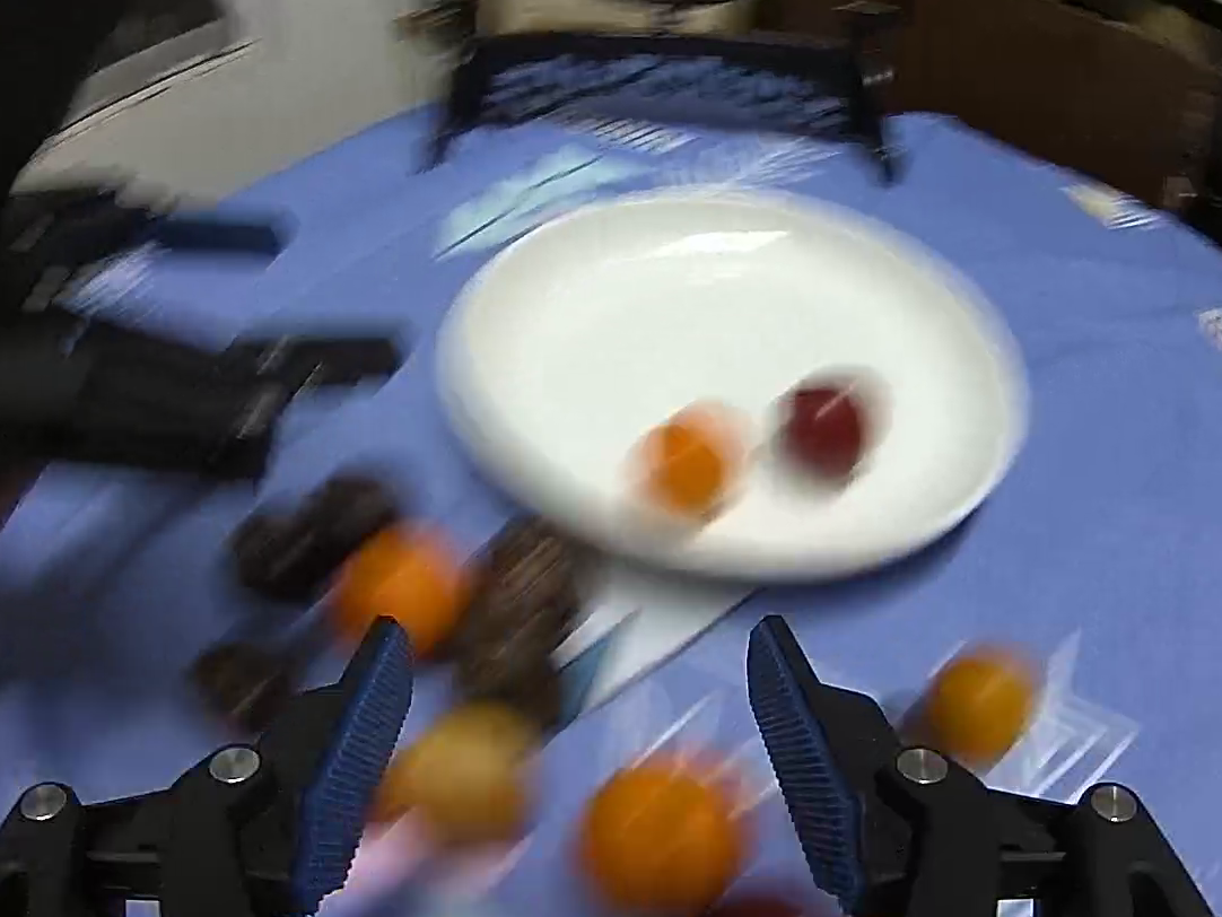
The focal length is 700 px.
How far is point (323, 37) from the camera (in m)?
1.207
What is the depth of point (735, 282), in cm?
37.1
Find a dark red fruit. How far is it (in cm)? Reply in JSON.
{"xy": [825, 425], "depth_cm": 25.2}
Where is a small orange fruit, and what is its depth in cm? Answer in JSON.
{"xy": [683, 464], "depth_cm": 23.8}
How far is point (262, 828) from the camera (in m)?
0.067
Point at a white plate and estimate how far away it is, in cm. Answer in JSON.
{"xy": [692, 295], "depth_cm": 36.5}
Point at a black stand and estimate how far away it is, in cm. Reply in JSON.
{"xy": [673, 85], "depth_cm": 53.1}
